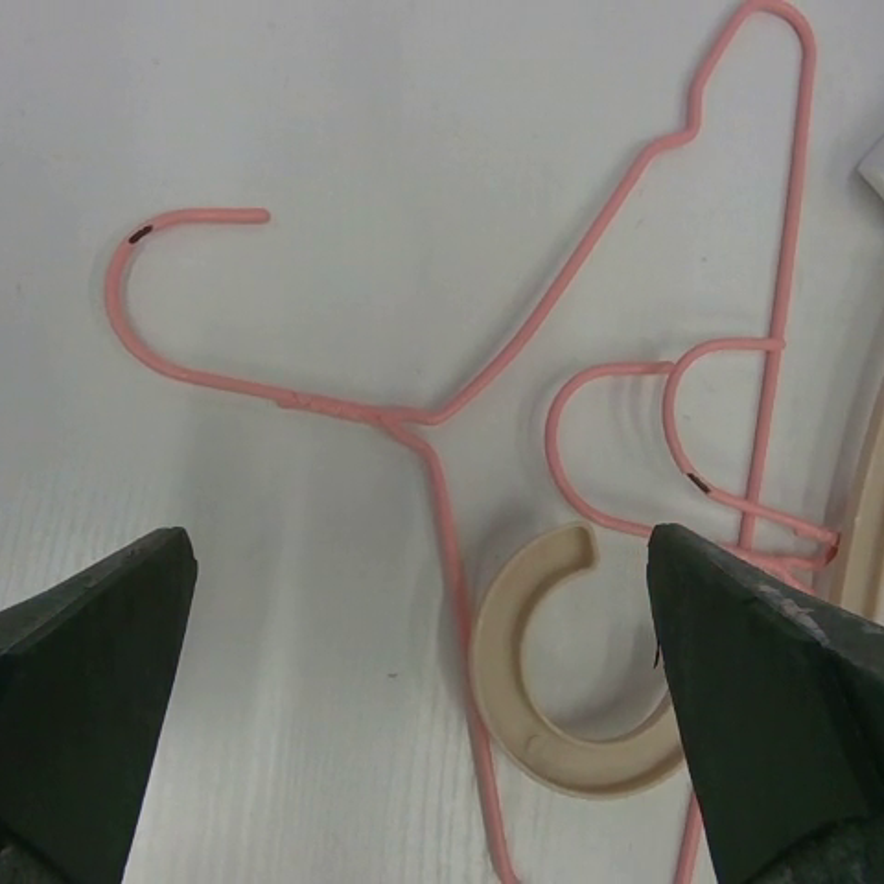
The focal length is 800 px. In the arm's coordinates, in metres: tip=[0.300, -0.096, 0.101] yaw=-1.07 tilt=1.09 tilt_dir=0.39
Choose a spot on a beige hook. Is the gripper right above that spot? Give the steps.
Beige hook: pixel (592, 768)
Spot straight below the gripper: (357, 565)
Offset right in the picture ~ 0.068 m
Offset up in the picture ~ -0.059 m
Picture right, in the arm's axes = (cos(yaw), sin(yaw)) = (cos(-1.07), sin(-1.07)) = (0.480, -0.877)
Picture up, in the arm's axes = (-sin(yaw), cos(yaw)) = (0.877, 0.480)
Move = offset right * picture right + offset up * picture up = 0.068 * (0.480, -0.877) + (-0.059) * (0.877, 0.480) = (-0.019, -0.088) m
New position = tip + move = (0.300, -0.096) + (-0.019, -0.088) = (0.281, -0.184) m
Distance to move = sqrt((-0.019)**2 + (-0.088)**2) = 0.090 m
Lined up (within 0.02 m)? 0.090 >= 0.02, so no
